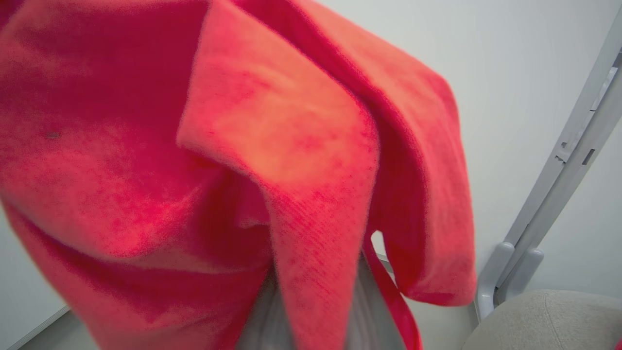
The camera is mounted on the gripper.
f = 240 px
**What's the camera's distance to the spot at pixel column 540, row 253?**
~0.556m

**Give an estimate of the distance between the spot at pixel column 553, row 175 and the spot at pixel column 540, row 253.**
~0.200m

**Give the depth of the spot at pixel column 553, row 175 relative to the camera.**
~0.496m

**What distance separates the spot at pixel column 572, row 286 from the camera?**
~0.561m

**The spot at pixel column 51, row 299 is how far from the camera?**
~0.487m

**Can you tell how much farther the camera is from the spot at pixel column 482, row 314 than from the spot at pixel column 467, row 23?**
~0.135m

